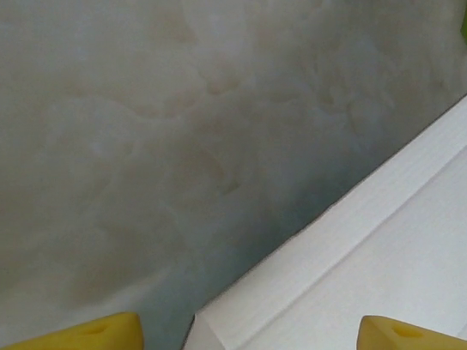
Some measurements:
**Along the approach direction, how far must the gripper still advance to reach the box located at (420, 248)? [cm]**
6.6

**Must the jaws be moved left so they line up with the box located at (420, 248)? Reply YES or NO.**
NO

